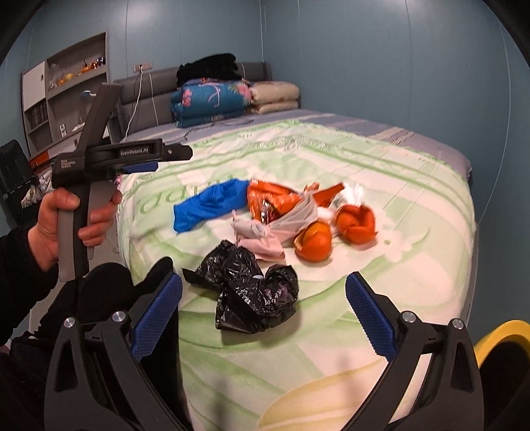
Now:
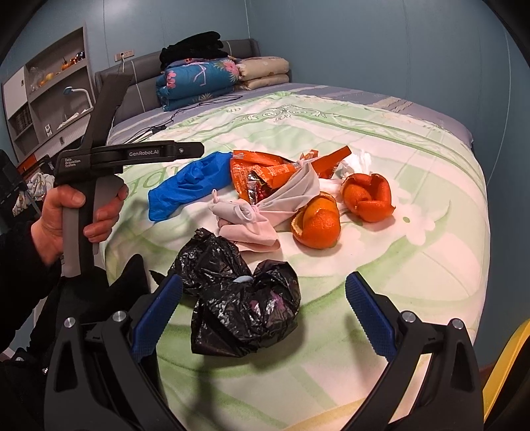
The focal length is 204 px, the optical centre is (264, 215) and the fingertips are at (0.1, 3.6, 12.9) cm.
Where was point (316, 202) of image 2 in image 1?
[314, 226]
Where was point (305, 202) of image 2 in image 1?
[306, 225]
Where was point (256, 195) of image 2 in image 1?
[267, 217]
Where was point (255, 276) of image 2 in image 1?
[267, 274]
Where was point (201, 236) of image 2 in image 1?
[225, 245]
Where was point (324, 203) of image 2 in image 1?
[320, 226]
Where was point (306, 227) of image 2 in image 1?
[305, 244]
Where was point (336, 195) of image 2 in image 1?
[331, 221]
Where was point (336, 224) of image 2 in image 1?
[329, 243]
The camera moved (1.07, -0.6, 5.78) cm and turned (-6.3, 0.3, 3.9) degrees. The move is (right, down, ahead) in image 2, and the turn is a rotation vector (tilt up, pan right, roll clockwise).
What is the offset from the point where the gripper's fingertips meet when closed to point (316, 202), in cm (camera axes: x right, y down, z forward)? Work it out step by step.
Match in image 1: (314, 226)
Lens distortion: small
Corrected for the turn = (314, 226) rotated by (6.3, -0.3, -3.9) degrees = (313, 200)
Disparity in x = 313 - 316 = -3 px, too small to triangulate
Estimated depth ~ 18.7 cm
Right of the camera = (x - centre x) * depth / focal length = (316 - 264) * 18.7 / 204 = 4.8 cm
Down from the camera = (y - centre y) * depth / focal length = (202 - 215) * 18.7 / 204 = -1.2 cm
Offset = (right, down, depth) - fingertips = (4.8, -1.2, 18.7) - (0.1, 3.6, 12.9) = (4.7, -4.8, 5.8) cm
Would the fingertips close on that exact spot? no
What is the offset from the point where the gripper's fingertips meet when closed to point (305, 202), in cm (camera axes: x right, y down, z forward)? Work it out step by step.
Match in image 1: (306, 225)
Lens distortion: small
Corrected for the turn = (306, 225) rotated by (6.3, -0.3, -3.9) degrees = (305, 200)
Disparity in y = 200 - 202 = -2 px, too small to triangulate
Estimated depth ~ 19.1 cm
Right of the camera = (x - centre x) * depth / focal length = (305 - 264) * 19.1 / 204 = 3.8 cm
Down from the camera = (y - centre y) * depth / focal length = (202 - 215) * 19.1 / 204 = -1.2 cm
Offset = (right, down, depth) - fingertips = (3.8, -1.2, 19.1) - (0.1, 3.6, 12.9) = (3.7, -4.8, 6.2) cm
Would the fingertips close on that exact spot? no
